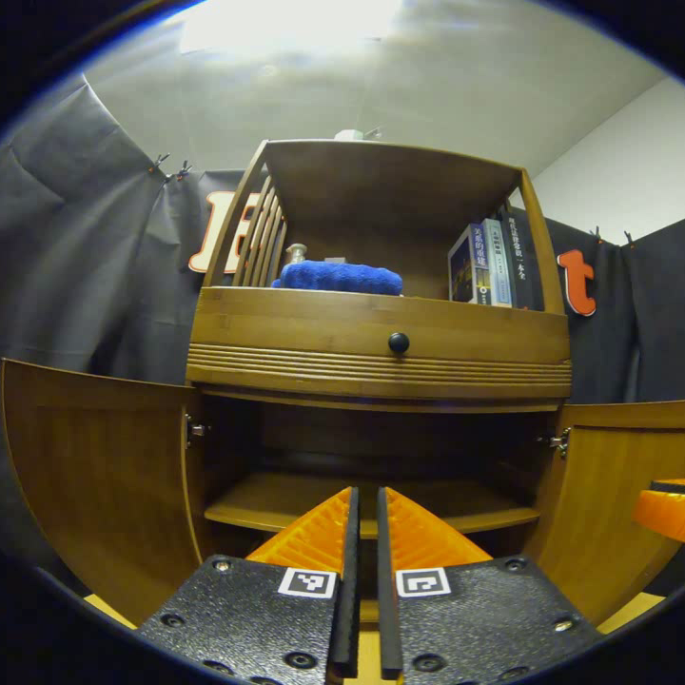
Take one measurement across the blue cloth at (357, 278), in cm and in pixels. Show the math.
Actual size ≈ 17.6 cm
Endpoints: (280, 273), (402, 281)
Size in pixels = √((402 − 280)² + (281 − 273)²) = 122 px
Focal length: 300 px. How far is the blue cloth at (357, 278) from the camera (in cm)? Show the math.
Depth = focal length × actual size / size in pixels = 300 × 17.6 / 122 = 43.3 cm
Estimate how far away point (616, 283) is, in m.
0.890
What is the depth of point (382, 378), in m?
0.361
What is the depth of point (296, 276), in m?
0.415
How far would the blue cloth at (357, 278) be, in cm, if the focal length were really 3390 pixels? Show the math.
Depth = focal length × actual size / size in pixels = 3390 × 17.6 / 122 = 489.0 cm
